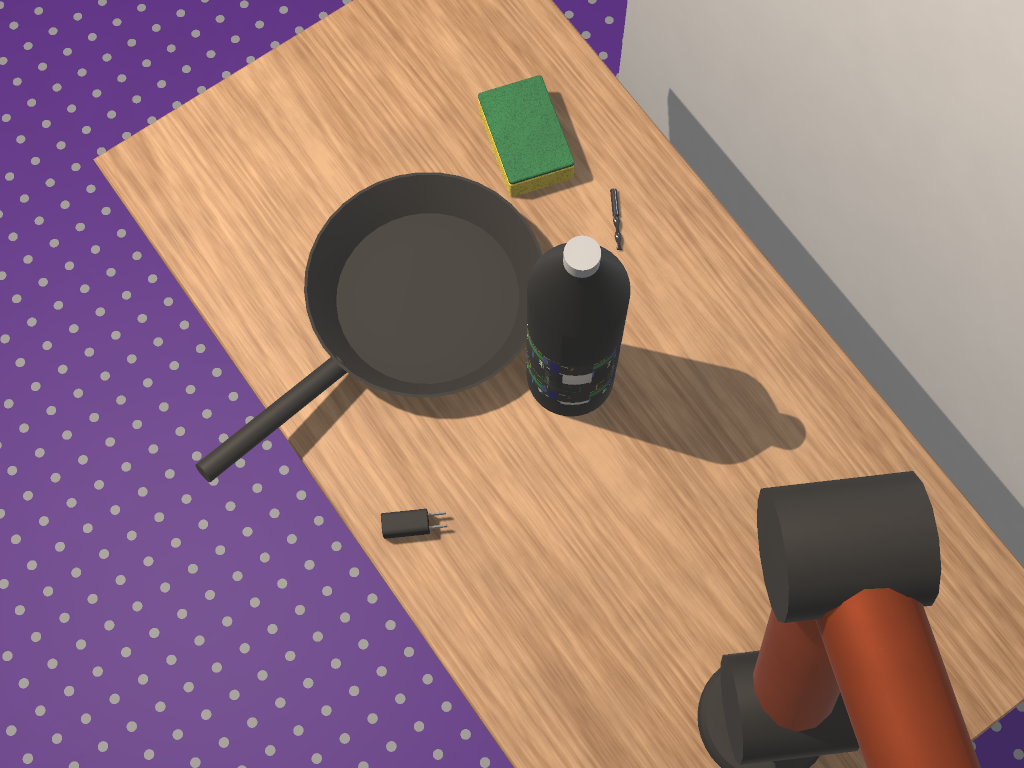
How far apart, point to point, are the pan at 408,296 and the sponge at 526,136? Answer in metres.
0.21

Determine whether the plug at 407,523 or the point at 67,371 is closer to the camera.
plug at 407,523

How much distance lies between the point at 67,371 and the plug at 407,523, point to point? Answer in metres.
1.19

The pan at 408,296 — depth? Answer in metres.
1.49

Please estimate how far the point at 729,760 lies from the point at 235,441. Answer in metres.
0.54

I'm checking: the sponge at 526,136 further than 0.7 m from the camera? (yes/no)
yes

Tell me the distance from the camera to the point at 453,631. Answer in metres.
1.39

